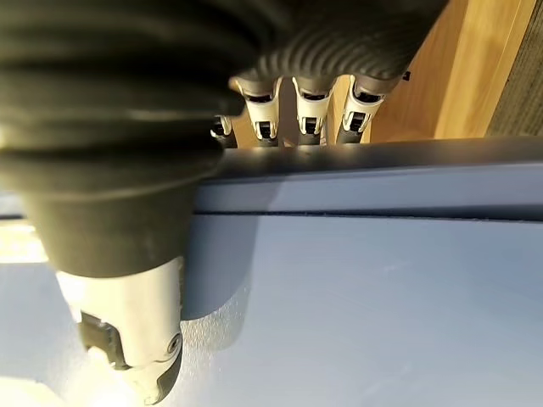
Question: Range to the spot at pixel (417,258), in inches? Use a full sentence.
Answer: The camera is separated from the spot at pixel (417,258) by 3.8 in.

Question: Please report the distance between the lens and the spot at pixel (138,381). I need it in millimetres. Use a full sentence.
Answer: The depth of the spot at pixel (138,381) is 79 mm.

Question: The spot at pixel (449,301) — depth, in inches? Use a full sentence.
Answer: The spot at pixel (449,301) lies at roughly 3.8 in from the camera.

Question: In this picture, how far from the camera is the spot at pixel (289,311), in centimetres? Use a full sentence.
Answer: The camera is separated from the spot at pixel (289,311) by 10.6 cm.

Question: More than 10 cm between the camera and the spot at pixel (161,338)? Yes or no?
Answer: no

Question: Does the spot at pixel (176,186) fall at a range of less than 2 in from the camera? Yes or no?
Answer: no

